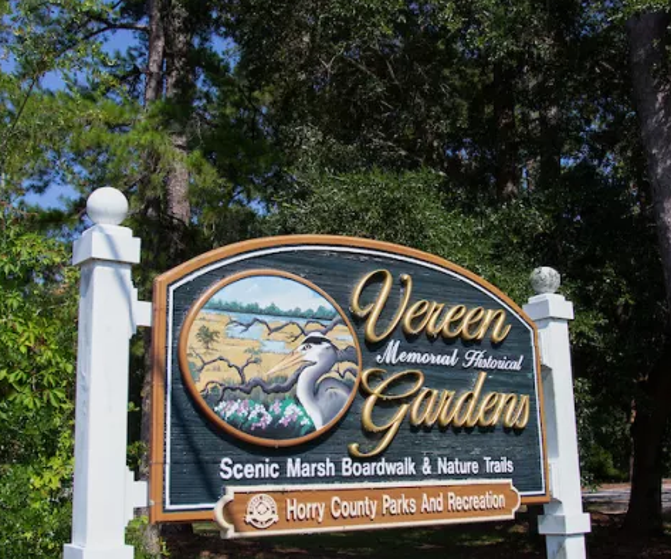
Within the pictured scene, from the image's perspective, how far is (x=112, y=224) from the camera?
4.36 m

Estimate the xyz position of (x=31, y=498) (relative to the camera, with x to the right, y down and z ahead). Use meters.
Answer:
(-1.94, 1.40, 5.71)

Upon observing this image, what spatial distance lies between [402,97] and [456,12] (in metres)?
2.46

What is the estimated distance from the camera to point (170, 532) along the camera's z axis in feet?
66.7

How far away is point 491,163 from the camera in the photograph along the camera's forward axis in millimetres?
14795

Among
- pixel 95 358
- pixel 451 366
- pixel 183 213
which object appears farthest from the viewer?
pixel 183 213

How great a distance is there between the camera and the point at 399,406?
16.2 feet

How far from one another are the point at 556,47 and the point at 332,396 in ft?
34.3

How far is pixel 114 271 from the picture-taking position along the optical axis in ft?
13.9

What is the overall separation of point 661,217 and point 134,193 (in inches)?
291

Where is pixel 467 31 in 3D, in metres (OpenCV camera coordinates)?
(1.81, -3.39, 12.22)

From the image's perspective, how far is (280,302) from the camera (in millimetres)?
4570

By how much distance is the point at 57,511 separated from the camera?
19.2 feet

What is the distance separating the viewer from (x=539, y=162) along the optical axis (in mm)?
13976

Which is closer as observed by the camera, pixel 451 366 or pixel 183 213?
pixel 451 366

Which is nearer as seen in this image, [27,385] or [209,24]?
[27,385]

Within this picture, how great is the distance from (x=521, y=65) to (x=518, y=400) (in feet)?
33.1

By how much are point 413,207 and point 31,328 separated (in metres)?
5.66

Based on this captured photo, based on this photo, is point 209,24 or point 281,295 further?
point 209,24

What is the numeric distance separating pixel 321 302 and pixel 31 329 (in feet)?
8.24

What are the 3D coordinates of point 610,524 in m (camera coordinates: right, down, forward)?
(6.08, 5.40, 19.73)

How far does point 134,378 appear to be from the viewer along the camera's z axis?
17.5 metres

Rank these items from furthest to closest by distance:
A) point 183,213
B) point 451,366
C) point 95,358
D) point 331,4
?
point 183,213
point 331,4
point 451,366
point 95,358
